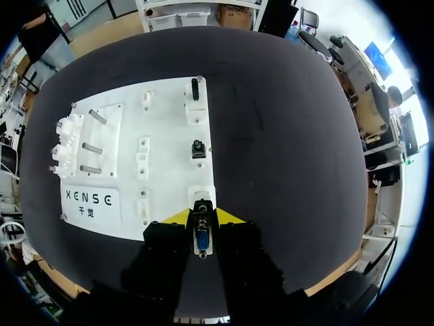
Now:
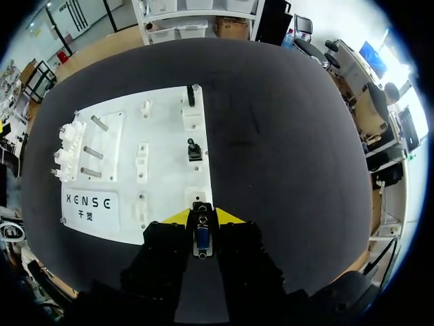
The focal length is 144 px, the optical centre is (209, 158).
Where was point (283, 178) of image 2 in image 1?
[283, 176]
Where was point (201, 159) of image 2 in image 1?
[204, 156]
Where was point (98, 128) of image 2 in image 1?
[96, 121]
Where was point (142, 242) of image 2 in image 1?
[143, 240]
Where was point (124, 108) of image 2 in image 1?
[123, 100]
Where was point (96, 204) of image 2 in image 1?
[97, 201]
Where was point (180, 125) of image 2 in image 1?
[183, 120]
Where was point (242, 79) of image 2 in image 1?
[247, 72]
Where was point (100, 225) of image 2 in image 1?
[101, 221]
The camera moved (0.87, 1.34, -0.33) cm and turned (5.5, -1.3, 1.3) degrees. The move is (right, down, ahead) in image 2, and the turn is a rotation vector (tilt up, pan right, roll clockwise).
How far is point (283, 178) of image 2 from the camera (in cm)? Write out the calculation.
Match in image 1: (283, 176)
Lens distortion: too large to triangulate
Depth ~ 19.9 cm
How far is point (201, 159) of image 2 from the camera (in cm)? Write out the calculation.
Match in image 1: (204, 156)
Lens distortion: small
Corrected for the turn = (204, 156) rotated by (-5.5, 1.3, -1.3) degrees = (207, 170)
Shift in y = 170 - 159 = 11 px
Pixels from centre = 170 - 158 = 12 px
Depth = (focal length * move down - pixels from centre * move ahead) / shift = (144 * 1.34 - 12 * (-0.33)) / 11 = (192.96 - (-3.96)) / 11 = 196.92 / 11 = 17.9 cm
